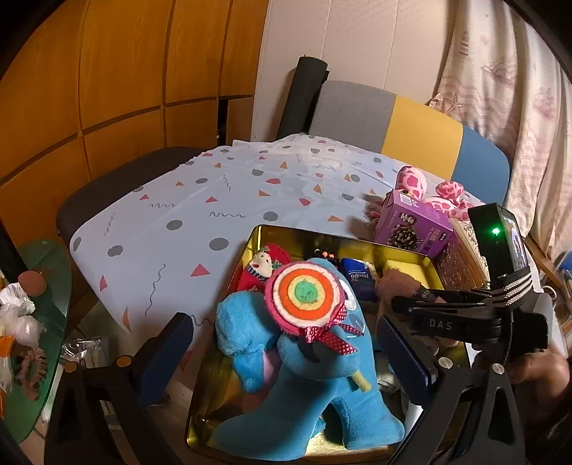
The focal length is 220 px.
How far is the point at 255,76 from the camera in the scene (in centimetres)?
109.8

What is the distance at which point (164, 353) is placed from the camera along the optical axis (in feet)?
0.24

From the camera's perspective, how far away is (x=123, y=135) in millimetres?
555

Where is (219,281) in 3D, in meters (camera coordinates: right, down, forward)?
(-0.085, 0.042, 0.279)

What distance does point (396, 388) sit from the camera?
0.570ft

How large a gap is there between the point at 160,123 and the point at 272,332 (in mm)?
933

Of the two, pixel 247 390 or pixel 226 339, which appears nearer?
pixel 247 390

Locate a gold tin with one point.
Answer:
(321, 232)

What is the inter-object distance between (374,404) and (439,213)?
316mm

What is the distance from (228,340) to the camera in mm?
160

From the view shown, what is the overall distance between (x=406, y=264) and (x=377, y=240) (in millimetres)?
66

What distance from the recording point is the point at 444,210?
0.35m

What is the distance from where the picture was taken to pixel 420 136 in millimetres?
777

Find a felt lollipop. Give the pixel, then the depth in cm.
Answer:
(306, 293), 15.4 cm

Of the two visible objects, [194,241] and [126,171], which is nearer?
[194,241]

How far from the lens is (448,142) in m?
0.73

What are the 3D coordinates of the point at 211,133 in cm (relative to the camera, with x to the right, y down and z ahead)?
(-39.1, -62.4, 101.8)

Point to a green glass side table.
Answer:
(43,321)

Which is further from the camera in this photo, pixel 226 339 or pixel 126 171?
pixel 126 171

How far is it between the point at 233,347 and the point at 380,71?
1391mm
